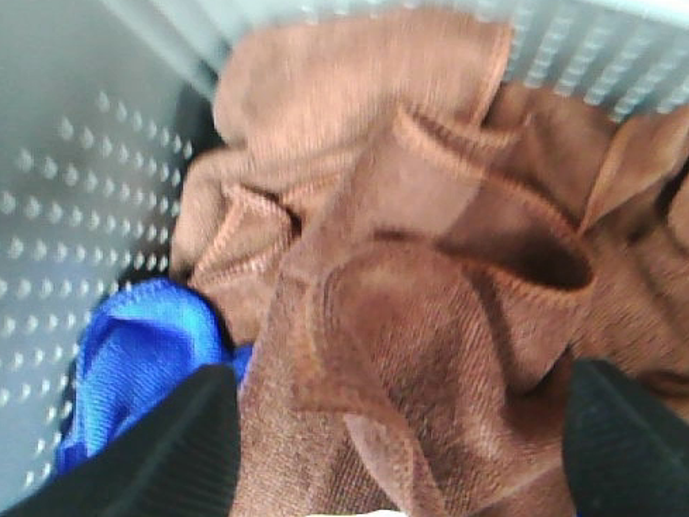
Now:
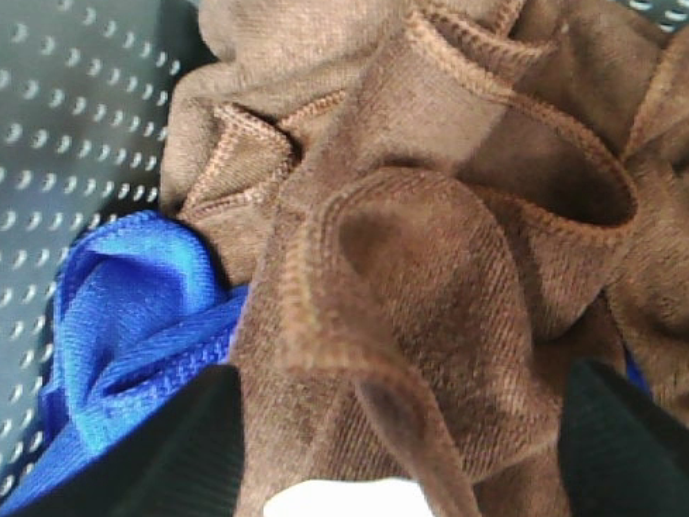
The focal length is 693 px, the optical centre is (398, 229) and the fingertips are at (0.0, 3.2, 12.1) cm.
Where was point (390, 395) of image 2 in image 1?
[382, 434]
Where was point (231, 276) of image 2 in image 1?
[235, 338]
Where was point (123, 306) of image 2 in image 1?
[139, 366]
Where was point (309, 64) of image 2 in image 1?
[309, 153]
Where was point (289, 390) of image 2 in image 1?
[289, 440]
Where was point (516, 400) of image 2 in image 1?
[491, 446]
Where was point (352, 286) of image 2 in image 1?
[350, 342]
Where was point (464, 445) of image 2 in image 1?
[445, 488]
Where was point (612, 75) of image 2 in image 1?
[569, 159]
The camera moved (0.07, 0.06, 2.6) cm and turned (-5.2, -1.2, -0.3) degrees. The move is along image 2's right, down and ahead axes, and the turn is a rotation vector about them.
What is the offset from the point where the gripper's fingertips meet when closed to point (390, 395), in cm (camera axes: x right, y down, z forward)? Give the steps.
Same point in image 1: (382, 434)
Lens distortion: small
With the camera's turn undone = (382, 434) rotated by (5.2, 1.2, 0.3) degrees = (396, 367)
Parallax in y = 367 - 395 = -28 px
Pixels from centre = 367 - 229 = 138 px
Depth = (focal length · move down - pixels from centre · move ahead) / parallax = (693 · 0.06 - 138 · 2.6) / (-28) = (41.58 - 358.8) / (-28) = -317.22 / (-28) = 11.3 cm
Right of the camera = (x - centre x) · depth / focal length = (390 - 398) · 11.3 / 693 = -0.1 cm
Down from the camera = (y - centre y) · depth / focal length = (395 - 229) · 11.3 / 693 = 2.7 cm
From the fingertips = (right, down, depth) - fingertips = (-0.1, 2.7, 11.3) - (0.0, 3.2, 12.1) = (-0.1, -0.5, -0.8) cm
Between the fingers? yes
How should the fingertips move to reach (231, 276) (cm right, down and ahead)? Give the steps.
Same point in image 1: (235, 338)
Lens distortion: small
With the camera's turn undone = (235, 338) rotated by (5.2, 1.2, 0.3) degrees = (251, 273)
Parallax in x = 251 - 231 = 20 px
Pixels from centre = 251 - 398 = -147 px
Depth = (focal length · move right - pixels from centre · move ahead) / parallax = (693 · 0.07 - (-147) · 2.6) / 20 = (48.51 - (-382.2)) / 20 = 430.71 / 20 = 21.5 cm
Right of the camera = (x - centre x) · depth / focal length = (231 - 398) · 21.5 / 693 = -5.2 cm
Down from the camera = (y - centre y) · depth / focal length = (276 - 229) · 21.5 / 693 = 1.5 cm
From the fingertips = (right, down, depth) - fingertips = (-5.2, 1.5, 21.5) - (0.0, 3.2, 12.1) = (-5.2, -1.7, 9.4) cm
Between the fingers? no
